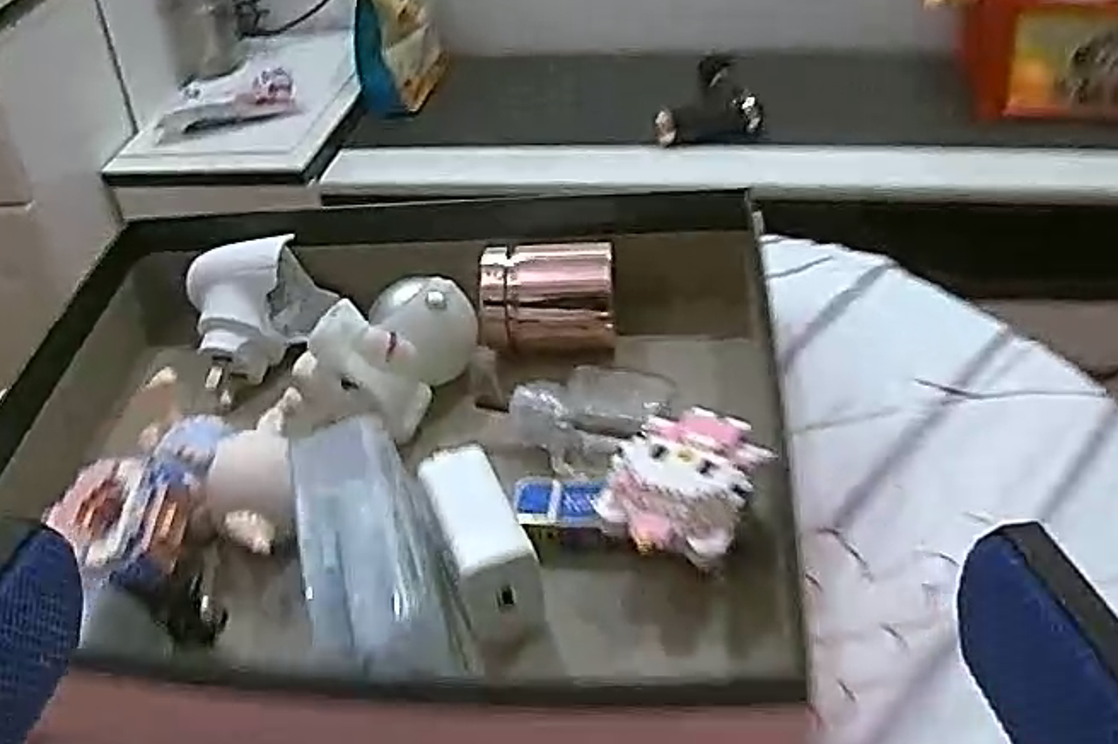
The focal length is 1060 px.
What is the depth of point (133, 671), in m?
0.26
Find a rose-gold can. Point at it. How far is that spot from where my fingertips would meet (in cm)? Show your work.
Where the fingertips would meet: at (522, 525), depth ≈ 12.9 cm
Rose-gold can: at (536, 292), depth ≈ 40.9 cm
Ahead = object depth − fingertip depth = 40.9 − 12.9 = 28.0 cm
Right of the fingertips ≈ 0.8 cm
Down from the fingertips ≈ -1.4 cm
Straight-line distance = √(ahead² + right² + down²) = √(28.0² + 0.8² + (-1.4)²) = 28.0 cm
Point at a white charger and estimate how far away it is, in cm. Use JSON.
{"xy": [490, 555], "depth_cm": 29.2}
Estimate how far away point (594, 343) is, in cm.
41.5
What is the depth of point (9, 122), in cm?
111.9
